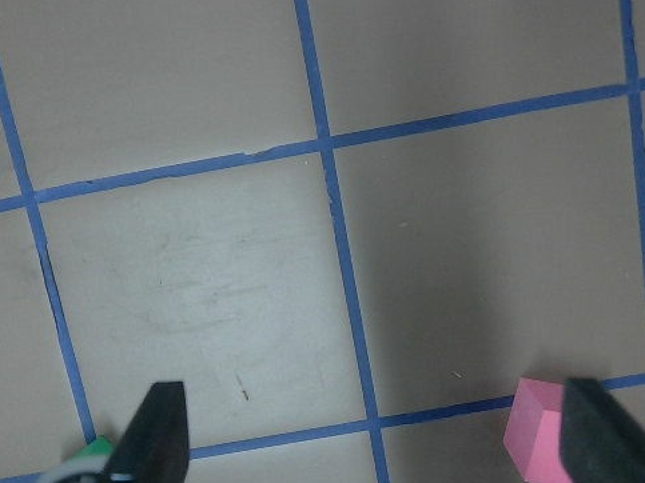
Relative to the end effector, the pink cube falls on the right.
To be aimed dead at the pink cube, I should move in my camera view down.
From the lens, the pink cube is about 462 millimetres away.
